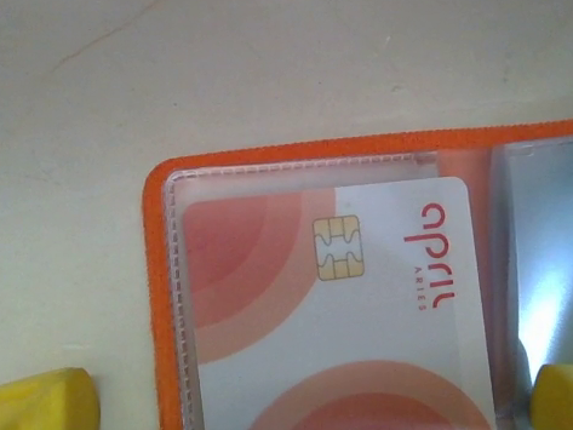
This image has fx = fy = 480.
[INFO] credit card position in the image: <328, 311>
